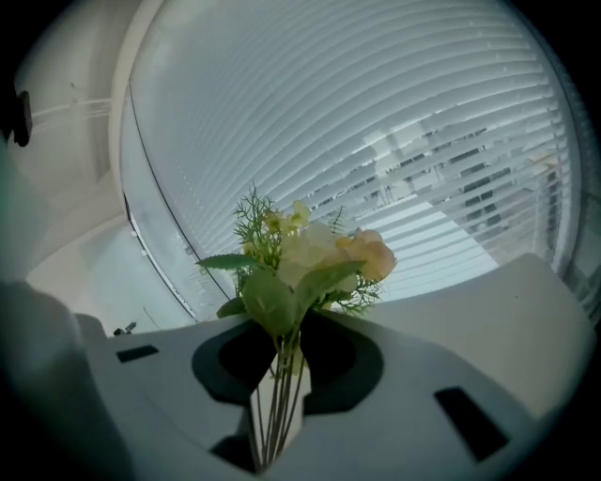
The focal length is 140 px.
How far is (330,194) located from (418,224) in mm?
149

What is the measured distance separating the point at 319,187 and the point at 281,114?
13.7 centimetres

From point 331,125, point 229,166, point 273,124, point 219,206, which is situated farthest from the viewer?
point 219,206

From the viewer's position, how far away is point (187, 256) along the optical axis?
1.858 ft

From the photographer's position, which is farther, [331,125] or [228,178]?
[228,178]

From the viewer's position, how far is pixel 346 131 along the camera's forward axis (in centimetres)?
16.6

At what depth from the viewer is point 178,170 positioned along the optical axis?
352mm

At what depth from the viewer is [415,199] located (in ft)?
0.554

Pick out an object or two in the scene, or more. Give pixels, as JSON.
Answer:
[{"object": "flowers", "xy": [310, 255]}]

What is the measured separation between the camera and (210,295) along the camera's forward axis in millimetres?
670

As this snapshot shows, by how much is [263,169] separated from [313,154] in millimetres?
99

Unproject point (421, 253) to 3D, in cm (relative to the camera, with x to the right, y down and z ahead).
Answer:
(20.9, 2.6, 19.6)

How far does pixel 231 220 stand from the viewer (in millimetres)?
348

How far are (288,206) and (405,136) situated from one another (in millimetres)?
215

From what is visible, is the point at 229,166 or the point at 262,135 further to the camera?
the point at 229,166

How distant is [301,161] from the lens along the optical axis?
212mm

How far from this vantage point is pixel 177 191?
40.0 cm

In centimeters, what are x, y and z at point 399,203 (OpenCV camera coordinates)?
(15.1, -5.1, 18.2)
